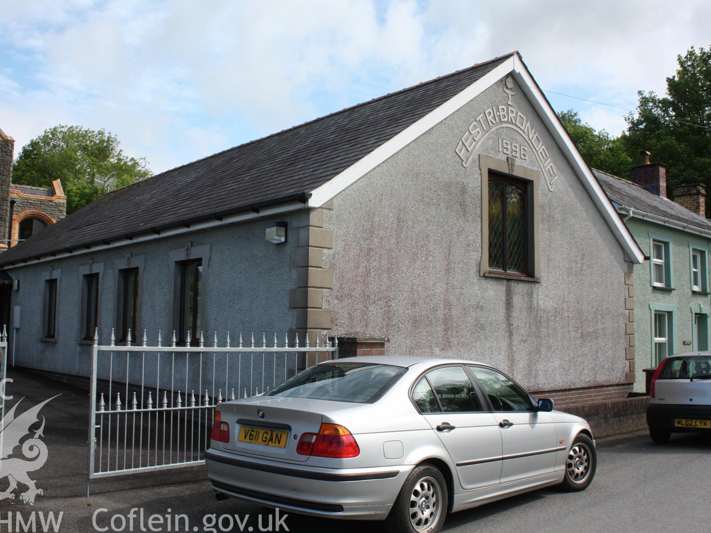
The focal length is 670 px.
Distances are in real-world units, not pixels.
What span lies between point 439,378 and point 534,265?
737 cm

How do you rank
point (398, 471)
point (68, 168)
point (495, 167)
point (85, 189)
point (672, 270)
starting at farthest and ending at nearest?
point (68, 168) → point (85, 189) → point (672, 270) → point (495, 167) → point (398, 471)

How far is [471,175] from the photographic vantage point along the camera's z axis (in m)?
11.9

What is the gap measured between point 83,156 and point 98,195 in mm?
17727

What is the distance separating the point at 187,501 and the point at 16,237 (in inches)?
1454

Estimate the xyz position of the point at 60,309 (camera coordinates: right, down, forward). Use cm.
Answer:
(-721, 104, 1623)

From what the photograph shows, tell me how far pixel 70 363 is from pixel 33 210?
2676cm

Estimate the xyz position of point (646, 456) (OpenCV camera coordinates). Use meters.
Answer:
(4.33, 2.83, 9.98)

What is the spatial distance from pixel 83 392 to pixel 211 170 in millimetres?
5772

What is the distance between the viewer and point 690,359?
11.4 m

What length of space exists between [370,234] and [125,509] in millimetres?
5355

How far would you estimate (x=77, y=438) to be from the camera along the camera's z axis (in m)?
9.31

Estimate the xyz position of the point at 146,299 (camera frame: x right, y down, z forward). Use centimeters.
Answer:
(-403, 64, 1283)

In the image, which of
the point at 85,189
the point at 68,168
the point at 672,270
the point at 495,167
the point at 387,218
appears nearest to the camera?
the point at 387,218

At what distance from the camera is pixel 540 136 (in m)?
13.5

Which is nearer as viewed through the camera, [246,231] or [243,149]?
[246,231]

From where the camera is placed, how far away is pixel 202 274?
1150 cm

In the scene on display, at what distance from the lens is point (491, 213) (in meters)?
12.4

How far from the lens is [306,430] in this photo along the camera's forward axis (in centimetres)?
507

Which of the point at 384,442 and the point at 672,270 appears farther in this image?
the point at 672,270

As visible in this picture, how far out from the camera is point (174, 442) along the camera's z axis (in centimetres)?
938

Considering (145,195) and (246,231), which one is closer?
(246,231)

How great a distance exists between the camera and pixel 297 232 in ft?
30.9
